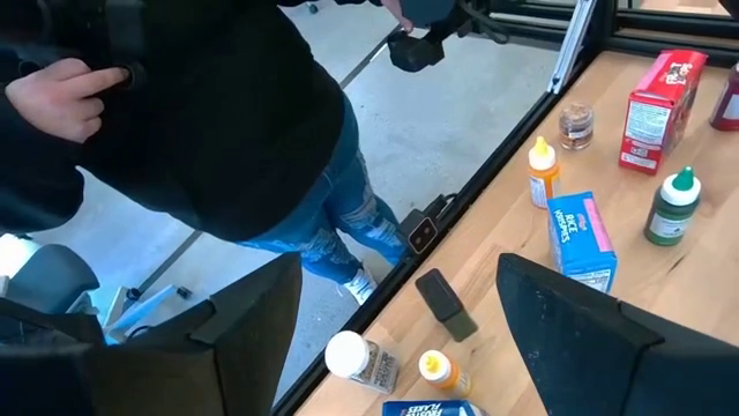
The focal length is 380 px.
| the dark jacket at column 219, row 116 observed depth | 489 mm. |
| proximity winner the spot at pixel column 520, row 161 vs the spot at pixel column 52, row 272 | The spot at pixel column 520, row 161. |
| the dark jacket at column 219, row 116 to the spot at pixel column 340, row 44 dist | 2470 mm. |
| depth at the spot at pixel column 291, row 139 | 582 mm. |
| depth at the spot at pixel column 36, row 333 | 498 mm. |
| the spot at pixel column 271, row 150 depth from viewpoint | 562 mm. |
